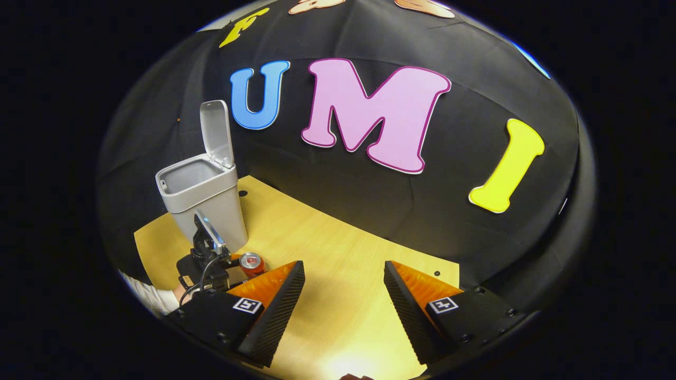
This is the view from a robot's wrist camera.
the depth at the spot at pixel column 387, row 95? Estimated at 30.3 centimeters.
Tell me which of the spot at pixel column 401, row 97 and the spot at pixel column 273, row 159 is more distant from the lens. The spot at pixel column 273, row 159.
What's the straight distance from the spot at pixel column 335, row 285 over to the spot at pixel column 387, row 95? That's roughly 56.8 centimeters.
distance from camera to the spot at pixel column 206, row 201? Looks like 29.5 centimeters.
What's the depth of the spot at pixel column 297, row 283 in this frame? I'd say 11.6 centimeters.
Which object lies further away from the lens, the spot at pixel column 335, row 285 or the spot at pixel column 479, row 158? Probably the spot at pixel column 335, row 285.
